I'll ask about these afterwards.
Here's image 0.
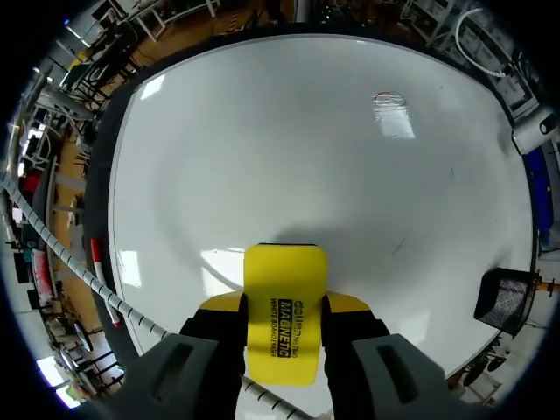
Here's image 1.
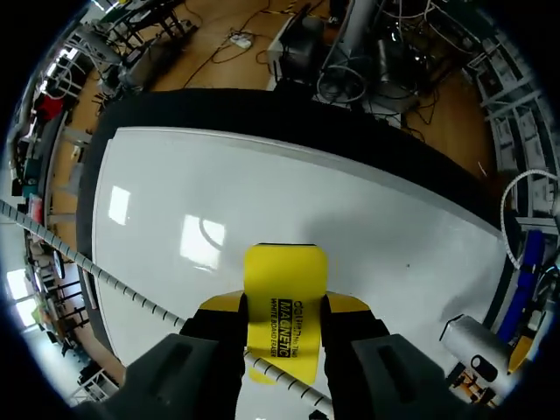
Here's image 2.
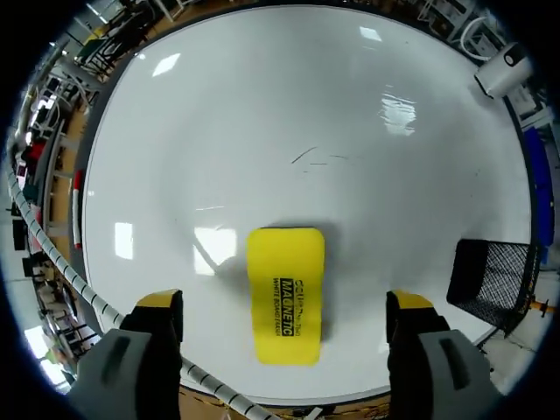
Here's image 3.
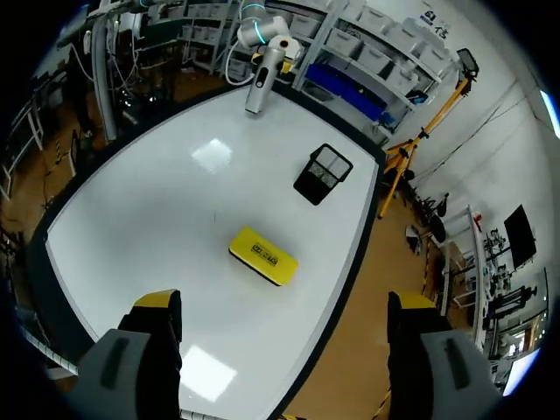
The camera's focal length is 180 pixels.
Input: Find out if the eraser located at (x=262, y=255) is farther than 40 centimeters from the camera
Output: No.
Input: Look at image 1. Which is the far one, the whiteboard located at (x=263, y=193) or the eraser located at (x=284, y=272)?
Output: whiteboard
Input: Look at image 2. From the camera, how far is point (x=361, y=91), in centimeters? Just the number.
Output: 13.9
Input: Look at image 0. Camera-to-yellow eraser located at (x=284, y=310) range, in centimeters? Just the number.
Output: 9.5
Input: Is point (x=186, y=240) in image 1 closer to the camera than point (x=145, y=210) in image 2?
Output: No.
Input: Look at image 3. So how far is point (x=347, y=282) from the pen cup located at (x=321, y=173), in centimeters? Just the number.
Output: 22.3
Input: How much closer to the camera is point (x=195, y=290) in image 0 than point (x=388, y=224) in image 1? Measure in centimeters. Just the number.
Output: 3.4
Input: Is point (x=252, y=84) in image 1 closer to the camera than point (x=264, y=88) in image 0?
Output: No.
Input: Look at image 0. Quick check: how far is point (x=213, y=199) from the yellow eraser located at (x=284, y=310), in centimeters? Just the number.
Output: 11.5
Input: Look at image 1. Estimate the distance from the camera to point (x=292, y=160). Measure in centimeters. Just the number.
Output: 19.3
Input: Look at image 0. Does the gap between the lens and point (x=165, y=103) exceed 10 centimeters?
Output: Yes.
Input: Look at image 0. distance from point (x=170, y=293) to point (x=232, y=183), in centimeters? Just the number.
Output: 13.5
